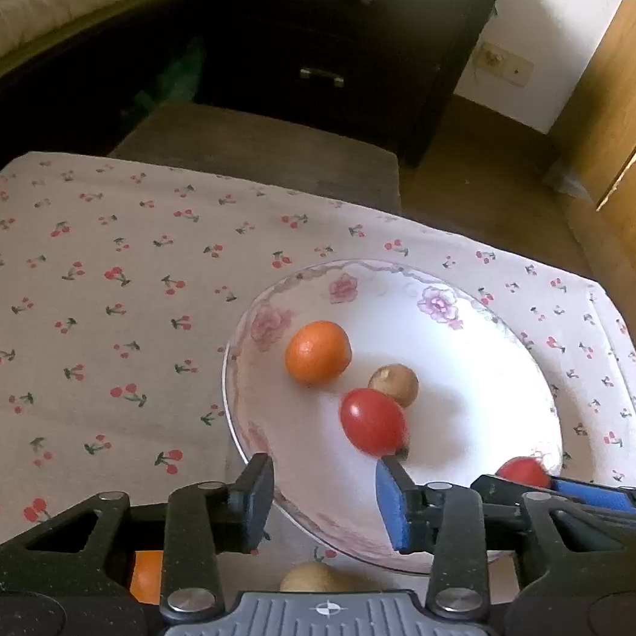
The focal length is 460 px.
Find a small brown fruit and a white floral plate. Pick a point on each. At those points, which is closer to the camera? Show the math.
Small brown fruit: at (394, 383), depth ~ 23.3 cm
White floral plate: at (487, 352), depth ~ 27.4 cm
Compare the depths: 23.3 < 27.4
Closer: small brown fruit
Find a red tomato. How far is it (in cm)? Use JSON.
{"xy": [373, 422], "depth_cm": 21.1}
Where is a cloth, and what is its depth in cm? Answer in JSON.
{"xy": [26, 346], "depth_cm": 21.2}
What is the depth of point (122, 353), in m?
0.23
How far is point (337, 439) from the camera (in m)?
0.23
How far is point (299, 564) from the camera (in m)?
0.19
